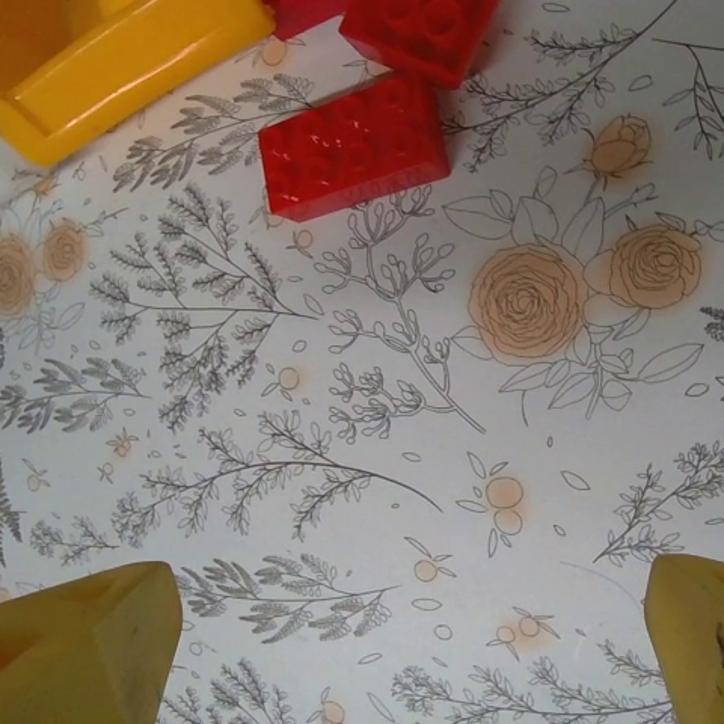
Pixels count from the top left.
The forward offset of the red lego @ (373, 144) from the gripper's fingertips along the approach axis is 14 cm.
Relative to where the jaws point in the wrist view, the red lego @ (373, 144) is 5 cm up.
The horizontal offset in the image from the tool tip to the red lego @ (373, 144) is 1 cm left.
